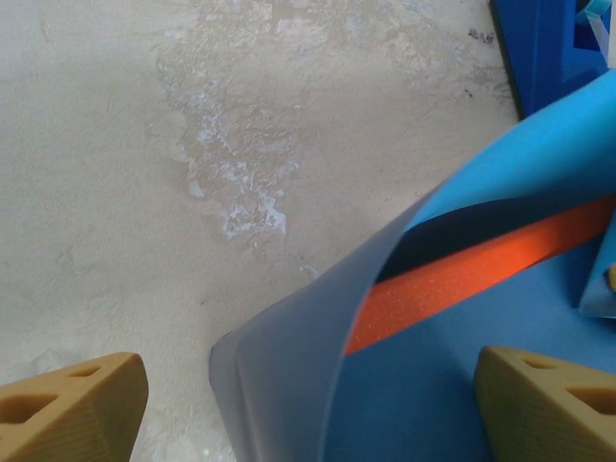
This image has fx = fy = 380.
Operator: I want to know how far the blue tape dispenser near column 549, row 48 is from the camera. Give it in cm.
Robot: About 31.3 cm.
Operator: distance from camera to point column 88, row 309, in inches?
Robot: About 8.1 in.
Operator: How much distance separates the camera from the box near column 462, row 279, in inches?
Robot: About 3.9 in.
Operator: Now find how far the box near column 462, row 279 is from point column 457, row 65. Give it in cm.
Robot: About 30.4 cm.
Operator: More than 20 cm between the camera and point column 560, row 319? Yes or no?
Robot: No.
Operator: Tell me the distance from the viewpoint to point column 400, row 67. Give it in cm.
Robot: About 31.9 cm.
